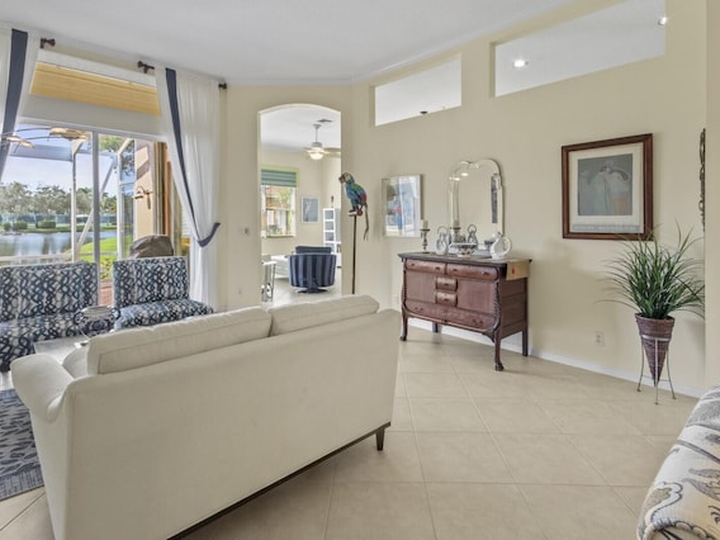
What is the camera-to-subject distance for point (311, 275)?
7952 mm

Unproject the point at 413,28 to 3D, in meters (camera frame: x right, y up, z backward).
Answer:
(0.53, 2.35, -4.34)

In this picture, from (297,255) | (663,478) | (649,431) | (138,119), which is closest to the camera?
(663,478)

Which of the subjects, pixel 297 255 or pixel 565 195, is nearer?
pixel 565 195

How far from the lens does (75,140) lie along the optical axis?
16.6 feet

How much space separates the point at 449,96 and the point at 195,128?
3.29 m

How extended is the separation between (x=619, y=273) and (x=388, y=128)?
121 inches

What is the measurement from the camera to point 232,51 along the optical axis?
4913 mm

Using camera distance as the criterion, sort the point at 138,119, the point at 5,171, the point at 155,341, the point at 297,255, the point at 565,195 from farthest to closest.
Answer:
the point at 297,255, the point at 138,119, the point at 5,171, the point at 565,195, the point at 155,341

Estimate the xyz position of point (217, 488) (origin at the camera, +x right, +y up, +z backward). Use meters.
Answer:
(-0.53, -0.81, -1.67)

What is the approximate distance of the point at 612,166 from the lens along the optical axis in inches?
136

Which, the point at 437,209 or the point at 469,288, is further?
the point at 437,209

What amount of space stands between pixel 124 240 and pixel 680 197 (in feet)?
19.3

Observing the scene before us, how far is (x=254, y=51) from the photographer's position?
4.91 m

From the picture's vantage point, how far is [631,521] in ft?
5.93

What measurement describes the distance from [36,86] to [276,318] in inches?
178

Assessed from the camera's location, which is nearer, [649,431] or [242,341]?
[242,341]

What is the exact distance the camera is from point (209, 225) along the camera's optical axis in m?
5.65

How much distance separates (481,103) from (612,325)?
94.5 inches

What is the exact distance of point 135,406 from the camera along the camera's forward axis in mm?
1404

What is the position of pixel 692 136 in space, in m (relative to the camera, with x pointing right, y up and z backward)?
(2.32, 0.93, -3.06)

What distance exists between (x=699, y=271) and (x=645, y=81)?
145cm

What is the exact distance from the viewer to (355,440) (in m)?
2.24
